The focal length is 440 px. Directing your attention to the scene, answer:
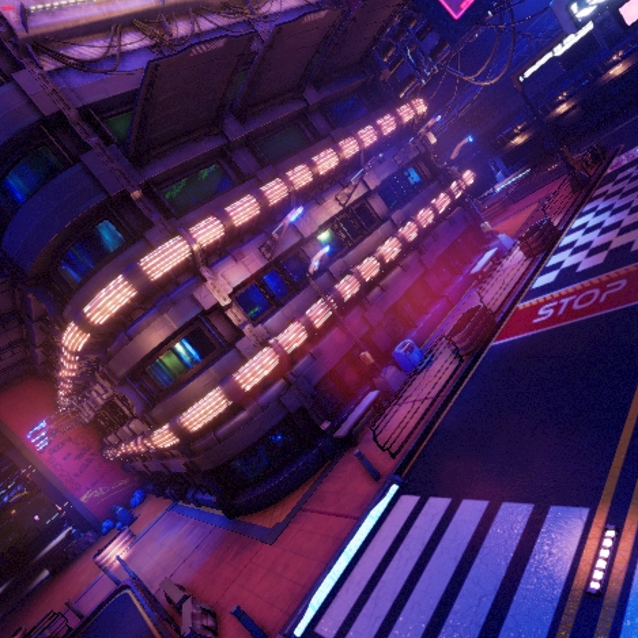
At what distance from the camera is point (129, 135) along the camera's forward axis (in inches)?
560

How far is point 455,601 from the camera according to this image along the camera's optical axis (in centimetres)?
739

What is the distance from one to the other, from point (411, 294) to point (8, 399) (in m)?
29.0

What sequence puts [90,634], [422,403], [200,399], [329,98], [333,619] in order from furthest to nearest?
[329,98], [90,634], [200,399], [422,403], [333,619]

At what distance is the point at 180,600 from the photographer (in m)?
12.0

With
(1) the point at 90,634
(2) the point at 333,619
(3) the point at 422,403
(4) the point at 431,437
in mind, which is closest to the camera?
(2) the point at 333,619

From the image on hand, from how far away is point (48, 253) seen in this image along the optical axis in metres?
14.8

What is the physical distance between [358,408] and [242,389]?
4.46m

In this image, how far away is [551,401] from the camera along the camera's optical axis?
411 inches

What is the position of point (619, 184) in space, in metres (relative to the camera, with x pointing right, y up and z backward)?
(14.66, 6.50, -21.55)

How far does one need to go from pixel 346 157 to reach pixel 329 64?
15.4 ft

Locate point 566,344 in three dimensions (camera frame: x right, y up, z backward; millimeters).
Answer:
(6988, -758, -12224)

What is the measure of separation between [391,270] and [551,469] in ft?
42.8

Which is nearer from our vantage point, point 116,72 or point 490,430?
point 490,430

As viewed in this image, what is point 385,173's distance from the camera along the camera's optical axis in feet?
72.0

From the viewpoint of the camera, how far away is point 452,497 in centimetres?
983

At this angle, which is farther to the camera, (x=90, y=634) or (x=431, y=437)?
(x=90, y=634)

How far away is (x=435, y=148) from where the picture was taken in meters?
55.4

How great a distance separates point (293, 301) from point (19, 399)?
25754 mm

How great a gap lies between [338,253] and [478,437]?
10791 millimetres

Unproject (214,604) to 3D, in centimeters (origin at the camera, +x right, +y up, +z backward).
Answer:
(-306, -838, -1230)

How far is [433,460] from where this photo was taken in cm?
1163

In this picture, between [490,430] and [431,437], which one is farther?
[431,437]
